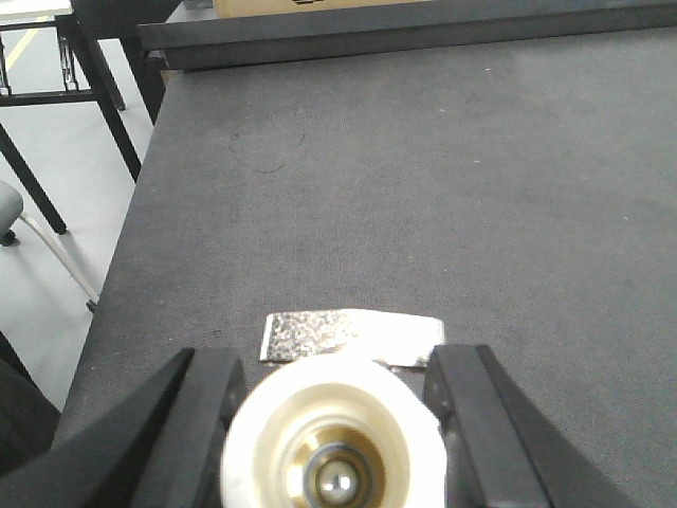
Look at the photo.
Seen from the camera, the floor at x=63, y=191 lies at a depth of 192.3 centimetres.
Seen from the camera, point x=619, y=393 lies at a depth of 40.7 centimetres.
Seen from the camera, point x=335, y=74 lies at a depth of 83.5 centimetres.
